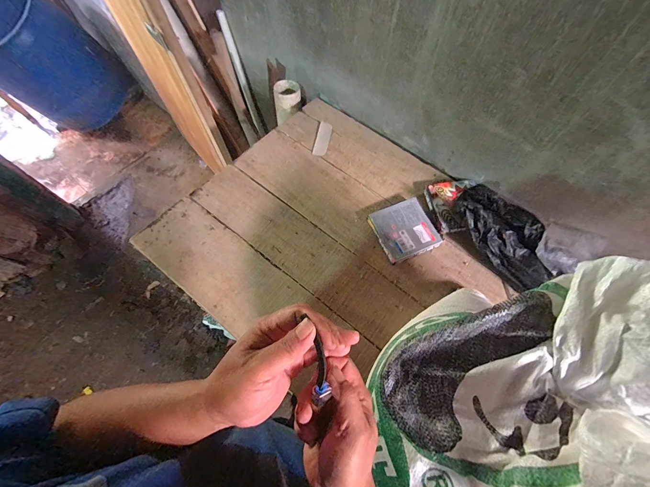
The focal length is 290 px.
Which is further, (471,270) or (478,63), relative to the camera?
(471,270)

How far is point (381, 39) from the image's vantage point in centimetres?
68.2

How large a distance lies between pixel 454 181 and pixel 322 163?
0.368m

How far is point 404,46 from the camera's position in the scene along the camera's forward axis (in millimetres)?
659

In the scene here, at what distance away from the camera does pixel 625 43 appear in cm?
43.8

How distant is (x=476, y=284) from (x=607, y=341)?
14.58 inches

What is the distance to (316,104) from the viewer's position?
936mm

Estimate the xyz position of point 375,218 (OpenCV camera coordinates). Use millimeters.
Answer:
(125, -61, 724)

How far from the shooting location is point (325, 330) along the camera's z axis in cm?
25.8

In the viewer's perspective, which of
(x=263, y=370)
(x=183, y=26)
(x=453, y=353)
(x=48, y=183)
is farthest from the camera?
(x=48, y=183)

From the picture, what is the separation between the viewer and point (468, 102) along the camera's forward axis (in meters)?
0.658

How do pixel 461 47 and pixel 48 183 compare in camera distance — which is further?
pixel 48 183

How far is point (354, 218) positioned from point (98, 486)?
2.090 ft

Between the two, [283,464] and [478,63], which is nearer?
[283,464]

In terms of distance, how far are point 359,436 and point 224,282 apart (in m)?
0.485

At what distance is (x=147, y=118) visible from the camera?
2062 millimetres

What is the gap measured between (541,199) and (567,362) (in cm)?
48.5

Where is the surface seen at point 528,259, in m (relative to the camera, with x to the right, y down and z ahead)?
(0.490, 0.038, 0.707)

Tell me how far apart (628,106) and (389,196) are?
46.1 cm

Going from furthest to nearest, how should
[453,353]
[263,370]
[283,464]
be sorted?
[453,353] → [283,464] → [263,370]

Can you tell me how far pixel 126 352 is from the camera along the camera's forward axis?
136.6 centimetres

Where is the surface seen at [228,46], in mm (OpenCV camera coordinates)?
(-338, -692, 1027)

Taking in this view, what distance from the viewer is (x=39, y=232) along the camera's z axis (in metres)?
1.530
